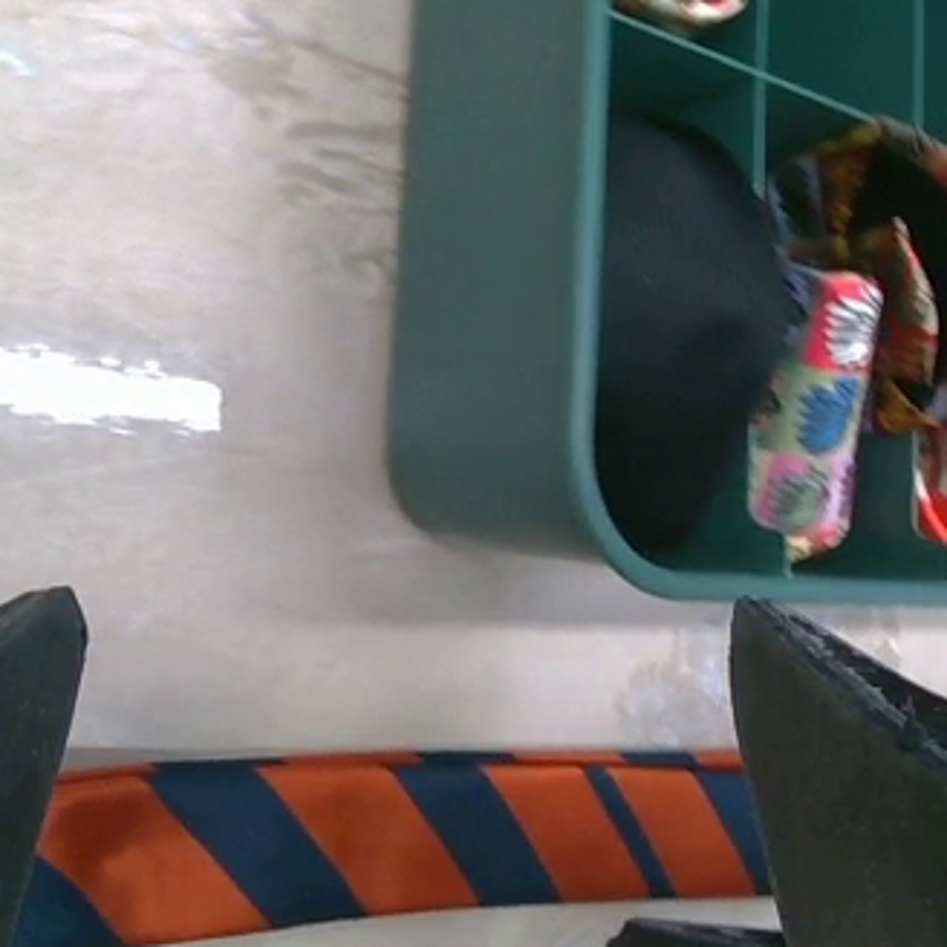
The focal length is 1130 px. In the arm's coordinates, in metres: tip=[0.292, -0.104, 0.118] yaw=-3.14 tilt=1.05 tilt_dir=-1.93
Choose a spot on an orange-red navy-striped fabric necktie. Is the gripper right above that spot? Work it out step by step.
Orange-red navy-striped fabric necktie: pixel (160, 850)
Spot straight below the gripper: (144, 598)
Offset right in the picture ≈ 0.001 m
Offset up in the picture ≈ -0.050 m
Picture right, in the arm's axes = (cos(yaw), sin(yaw)) = (cos(-3.14), sin(-3.14)) = (-1.000, -0.002)
Picture up, in the arm's axes = (-sin(yaw), cos(yaw)) = (0.002, -1.000)
Move = offset right × picture right + offset up × picture up = 0.001 × (-1.000, -0.002) + (-0.050) × (0.002, -1.000) = (-0.001, 0.050) m
Goal = tip + move = (0.292, -0.104) + (-0.001, 0.050) = (0.291, -0.054) m
Length of the move = √((-0.001)² + 0.050²) = 0.050 m
Lined up (within 0.02 m)? 0.050 ≥ 0.02, so no
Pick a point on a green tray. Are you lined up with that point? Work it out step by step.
Green tray: pixel (896, 10)
Spot straight below the gripper: (144, 598)
Offset right in the picture ≈ 0.175 m
Offset up in the picture ≈ 0.154 m
Picture right, in the arm's axes = (cos(yaw), sin(yaw)) = (cos(-3.14), sin(-3.14)) = (-1.000, -0.002)
Picture up, in the arm's axes = (-sin(yaw), cos(yaw)) = (0.002, -1.000)
Move = offset right × picture right + offset up × picture up = 0.175 × (-1.000, -0.002) + 0.154 × (0.002, -1.000) = (-0.175, -0.154) m
Goal = tip + move = (0.292, -0.104) + (-0.175, -0.154) = (0.117, -0.258) m
Length of the move = √((-0.175)² + (-0.154)²) = 0.233 m
Lined up (within 0.02 m)? 0.233 ≥ 0.02, so no
